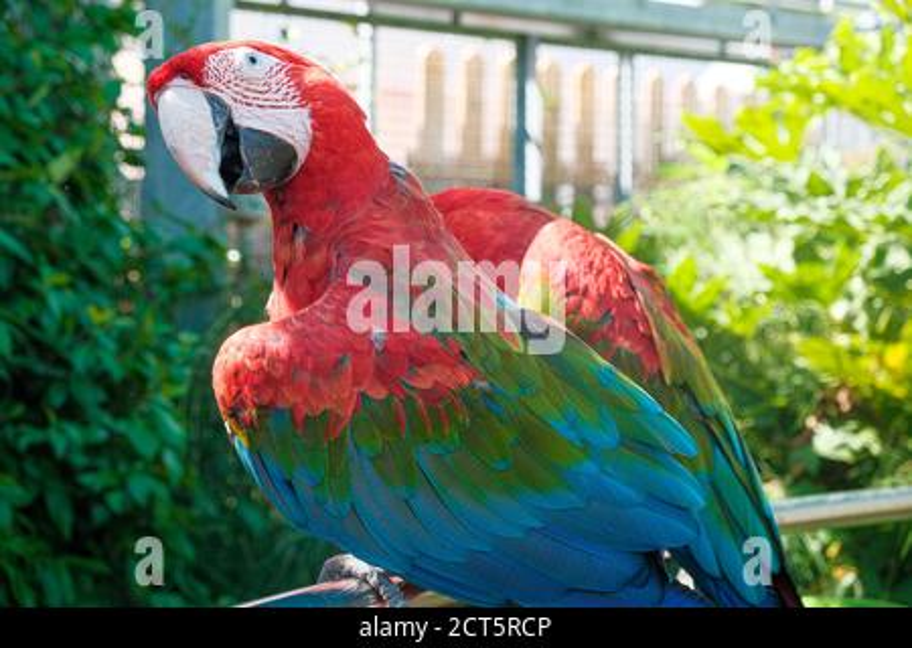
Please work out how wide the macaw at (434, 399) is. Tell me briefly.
Looks like 21 centimetres.

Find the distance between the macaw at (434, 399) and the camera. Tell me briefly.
Looks like 115 centimetres.

